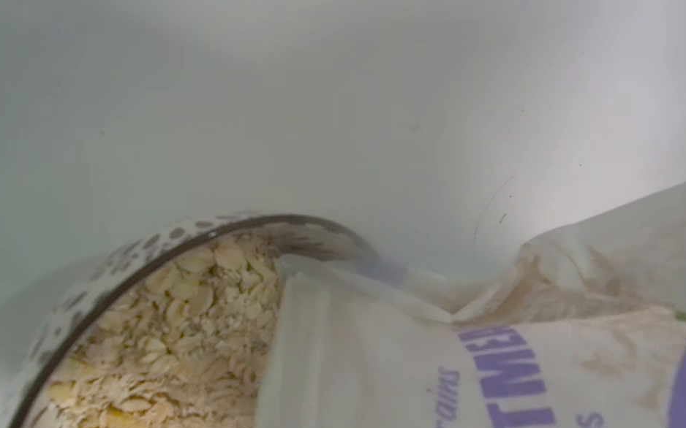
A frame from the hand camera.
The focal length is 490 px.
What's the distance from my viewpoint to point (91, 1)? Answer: Approximately 4.6 inches.
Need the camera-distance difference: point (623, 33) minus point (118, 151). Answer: Point (623, 33) is farther by 7.7 inches.
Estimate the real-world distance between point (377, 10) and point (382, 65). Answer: approx 0.7 inches
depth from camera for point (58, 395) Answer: Approximately 4.4 inches.
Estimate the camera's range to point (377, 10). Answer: Approximately 7.0 inches.
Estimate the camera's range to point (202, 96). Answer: 5.6 inches from the camera.
